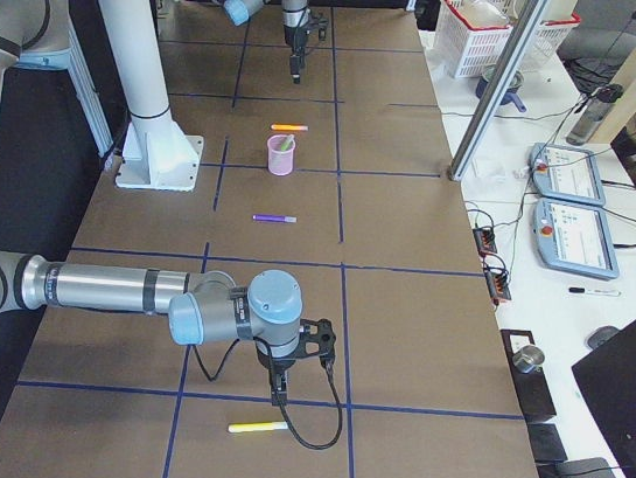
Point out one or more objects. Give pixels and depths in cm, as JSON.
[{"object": "orange highlighter pen", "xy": [275, 126], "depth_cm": 160.0}, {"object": "green highlighter pen", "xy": [288, 140], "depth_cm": 142.5}, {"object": "black computer mouse", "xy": [599, 336], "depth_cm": 119.5}, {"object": "steel cup", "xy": [526, 358], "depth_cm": 108.2}, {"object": "blue frying pan", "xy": [511, 96], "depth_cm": 176.2}, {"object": "purple highlighter pen", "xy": [286, 219], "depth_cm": 134.0}]
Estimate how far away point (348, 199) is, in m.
1.40
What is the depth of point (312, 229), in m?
1.31
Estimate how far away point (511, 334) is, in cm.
114.6
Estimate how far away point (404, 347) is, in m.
1.09
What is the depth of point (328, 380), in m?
1.05
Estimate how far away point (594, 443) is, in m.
1.06
